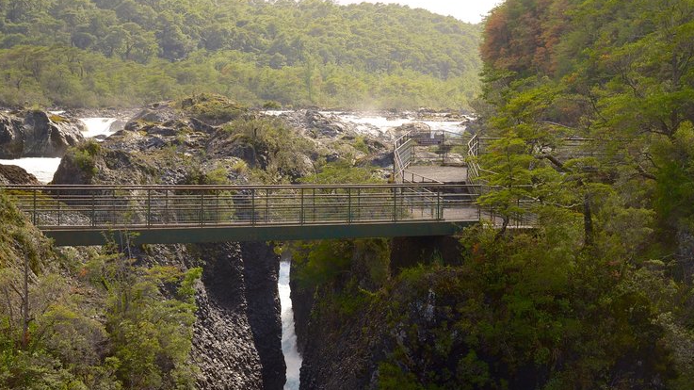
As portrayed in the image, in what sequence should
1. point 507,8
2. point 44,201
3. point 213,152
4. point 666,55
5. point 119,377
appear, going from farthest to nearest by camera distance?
point 507,8 → point 213,152 → point 666,55 → point 44,201 → point 119,377

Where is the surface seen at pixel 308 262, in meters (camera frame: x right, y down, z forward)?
(-1.40, 2.43, 27.32)

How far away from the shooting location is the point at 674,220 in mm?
22851

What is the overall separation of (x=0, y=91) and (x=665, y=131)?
70417 mm

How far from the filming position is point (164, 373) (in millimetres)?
19435

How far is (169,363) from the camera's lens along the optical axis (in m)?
19.7

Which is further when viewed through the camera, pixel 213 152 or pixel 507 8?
pixel 507 8

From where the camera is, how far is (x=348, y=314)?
2552 cm

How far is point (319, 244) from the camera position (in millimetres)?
27073

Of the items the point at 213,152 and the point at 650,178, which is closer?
the point at 650,178

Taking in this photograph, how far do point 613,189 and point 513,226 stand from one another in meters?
3.27

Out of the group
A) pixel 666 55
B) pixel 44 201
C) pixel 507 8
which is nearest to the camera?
pixel 44 201

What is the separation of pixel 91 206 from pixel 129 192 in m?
7.67

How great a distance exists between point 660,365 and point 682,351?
0.84m

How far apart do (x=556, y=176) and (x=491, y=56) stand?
35485mm

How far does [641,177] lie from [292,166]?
22242 mm

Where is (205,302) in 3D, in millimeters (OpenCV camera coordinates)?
(-5369, 4095, 28737)

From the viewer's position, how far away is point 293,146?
45936 millimetres

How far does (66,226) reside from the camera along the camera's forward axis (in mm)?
21774

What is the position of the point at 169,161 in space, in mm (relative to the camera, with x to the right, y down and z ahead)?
(-8491, -1595, 35952)

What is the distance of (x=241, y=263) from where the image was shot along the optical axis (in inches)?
1289

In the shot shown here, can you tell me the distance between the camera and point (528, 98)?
74.4ft

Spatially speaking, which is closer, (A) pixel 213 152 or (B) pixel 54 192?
(B) pixel 54 192
